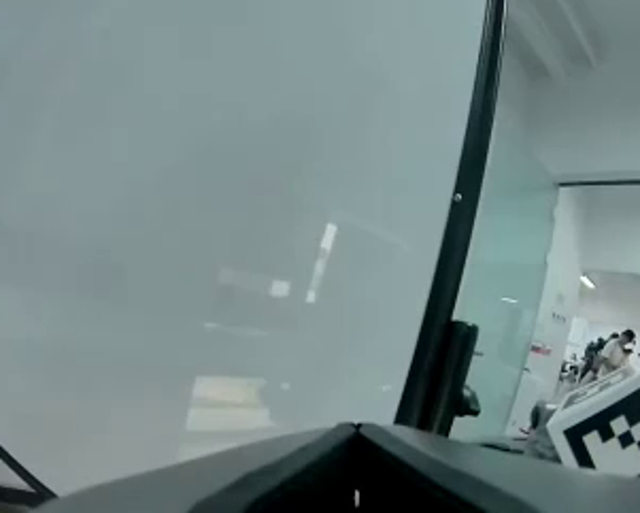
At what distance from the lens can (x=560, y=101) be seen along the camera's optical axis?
1933mm

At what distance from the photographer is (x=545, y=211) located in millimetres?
1818

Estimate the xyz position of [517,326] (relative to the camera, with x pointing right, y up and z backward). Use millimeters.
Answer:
(1224, -438, -1751)

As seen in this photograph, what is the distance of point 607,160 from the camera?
1606 mm

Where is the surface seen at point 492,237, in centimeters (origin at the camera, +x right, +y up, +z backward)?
(95.0, 11.0, -162.5)

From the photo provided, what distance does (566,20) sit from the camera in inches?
61.52

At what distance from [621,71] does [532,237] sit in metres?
1.491

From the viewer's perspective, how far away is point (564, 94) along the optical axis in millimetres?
1910

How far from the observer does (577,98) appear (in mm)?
1823

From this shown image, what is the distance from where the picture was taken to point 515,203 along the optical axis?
1690 millimetres

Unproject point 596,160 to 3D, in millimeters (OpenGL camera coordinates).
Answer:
(1835, 661, -1666)

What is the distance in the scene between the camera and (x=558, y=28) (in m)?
1.666

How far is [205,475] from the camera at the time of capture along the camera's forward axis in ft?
0.240
